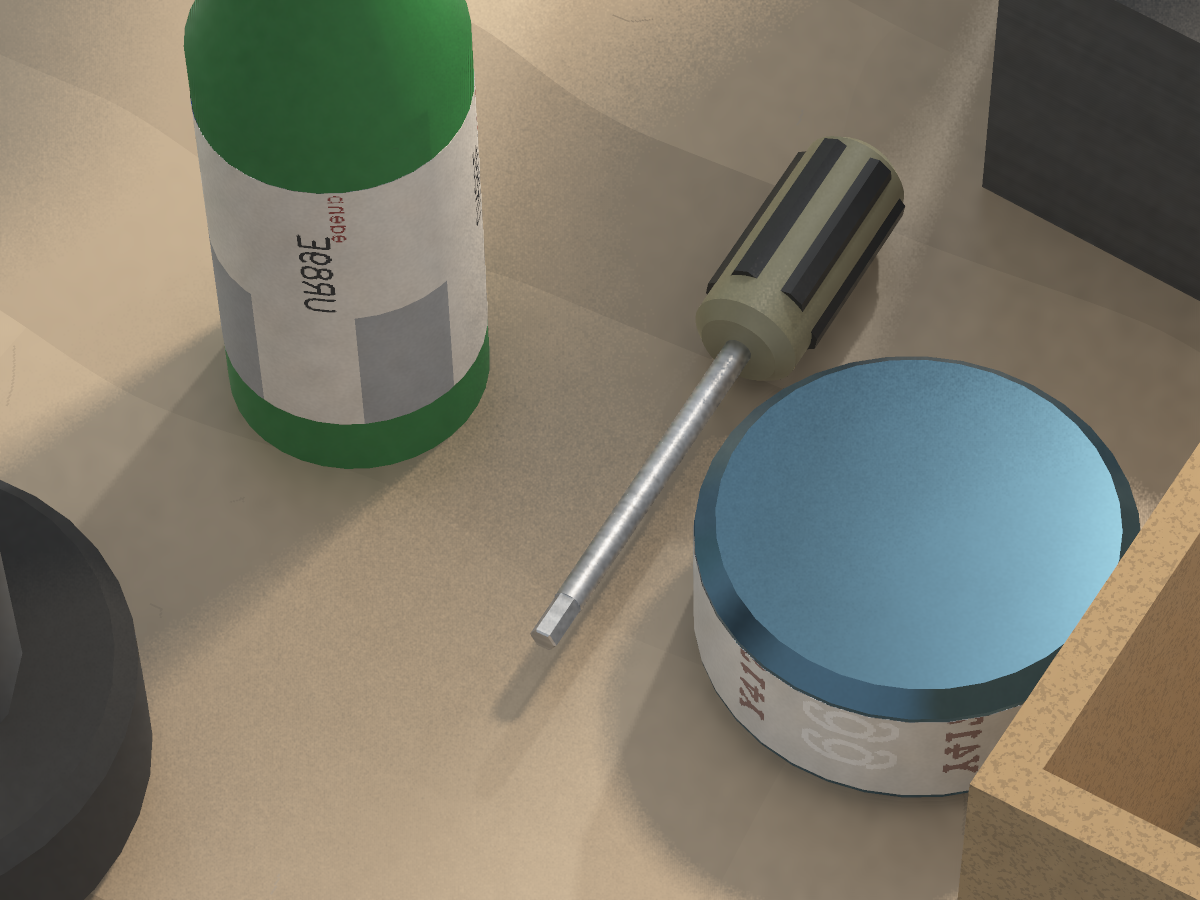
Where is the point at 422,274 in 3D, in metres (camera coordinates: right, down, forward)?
(-0.034, -0.034, 0.819)

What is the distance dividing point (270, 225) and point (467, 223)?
0.042 m

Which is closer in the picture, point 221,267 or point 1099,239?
point 221,267

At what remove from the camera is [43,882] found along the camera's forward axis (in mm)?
780

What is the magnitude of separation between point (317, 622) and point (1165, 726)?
7.09 inches

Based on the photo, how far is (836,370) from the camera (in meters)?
0.831

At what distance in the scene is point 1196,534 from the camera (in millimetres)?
701

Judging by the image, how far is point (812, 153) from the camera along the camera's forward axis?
2.891ft

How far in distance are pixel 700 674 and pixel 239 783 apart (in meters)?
0.092

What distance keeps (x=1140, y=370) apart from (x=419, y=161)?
0.169m

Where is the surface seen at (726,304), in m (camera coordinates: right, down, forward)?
(0.025, -0.029, 0.856)

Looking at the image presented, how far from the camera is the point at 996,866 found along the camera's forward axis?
686 millimetres

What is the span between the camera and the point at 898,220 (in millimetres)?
884

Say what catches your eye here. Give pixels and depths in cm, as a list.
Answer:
- screwdriver (759, 319): 85.3 cm

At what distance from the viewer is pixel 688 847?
806 millimetres

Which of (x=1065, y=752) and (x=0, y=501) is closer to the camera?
(x=1065, y=752)

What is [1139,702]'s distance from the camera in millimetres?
718
